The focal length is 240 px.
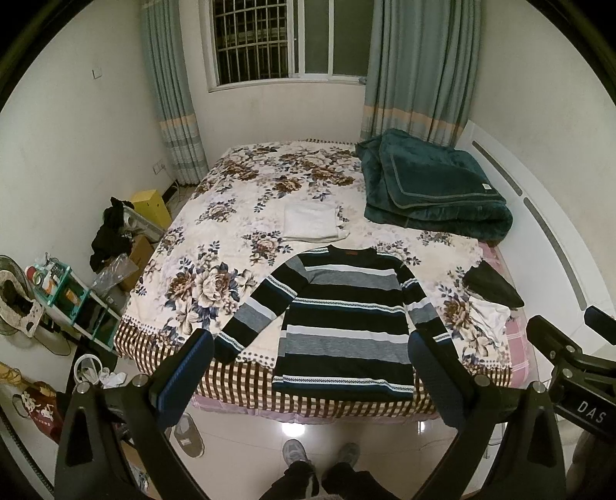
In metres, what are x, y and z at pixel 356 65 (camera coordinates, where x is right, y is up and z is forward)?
(0.363, 1.572, 1.364)

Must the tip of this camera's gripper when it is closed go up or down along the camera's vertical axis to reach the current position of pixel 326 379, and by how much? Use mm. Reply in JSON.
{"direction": "down", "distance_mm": 322}

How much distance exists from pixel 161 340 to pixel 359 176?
1332 millimetres

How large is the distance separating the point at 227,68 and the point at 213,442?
2.780 metres

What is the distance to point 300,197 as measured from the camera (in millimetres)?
1216

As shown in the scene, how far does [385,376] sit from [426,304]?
332 millimetres

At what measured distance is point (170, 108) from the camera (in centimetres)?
148.0

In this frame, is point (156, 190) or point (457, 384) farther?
point (156, 190)

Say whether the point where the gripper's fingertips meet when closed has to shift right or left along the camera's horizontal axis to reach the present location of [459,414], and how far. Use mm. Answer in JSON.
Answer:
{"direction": "right", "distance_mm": 59}

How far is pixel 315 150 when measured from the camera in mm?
1546

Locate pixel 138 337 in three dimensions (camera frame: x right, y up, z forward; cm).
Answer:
(-70.0, -30.0, 73.8)

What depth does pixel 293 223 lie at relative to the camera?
104.2 centimetres

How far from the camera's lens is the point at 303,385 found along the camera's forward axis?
65.4cm

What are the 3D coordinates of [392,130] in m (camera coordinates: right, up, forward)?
(0.567, 0.919, 1.373)

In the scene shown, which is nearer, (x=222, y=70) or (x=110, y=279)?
(x=110, y=279)

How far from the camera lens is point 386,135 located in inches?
49.59

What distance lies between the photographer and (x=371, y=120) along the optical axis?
5.103ft

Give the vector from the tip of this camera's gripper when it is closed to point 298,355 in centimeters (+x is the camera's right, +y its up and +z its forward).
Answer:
(-3.9, -26.1, 58.1)

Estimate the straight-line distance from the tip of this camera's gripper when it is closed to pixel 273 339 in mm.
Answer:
668

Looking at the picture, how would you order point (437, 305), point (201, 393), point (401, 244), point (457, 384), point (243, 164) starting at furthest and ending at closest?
point (243, 164) → point (401, 244) → point (437, 305) → point (201, 393) → point (457, 384)

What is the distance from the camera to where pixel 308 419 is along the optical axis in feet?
2.256

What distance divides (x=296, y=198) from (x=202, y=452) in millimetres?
1454

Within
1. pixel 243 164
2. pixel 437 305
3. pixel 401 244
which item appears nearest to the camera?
pixel 437 305

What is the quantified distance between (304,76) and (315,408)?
2171 mm

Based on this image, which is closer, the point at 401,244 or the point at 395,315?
the point at 395,315

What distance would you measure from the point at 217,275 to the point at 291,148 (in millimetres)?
1137

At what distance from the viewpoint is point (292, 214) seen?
106.9 cm
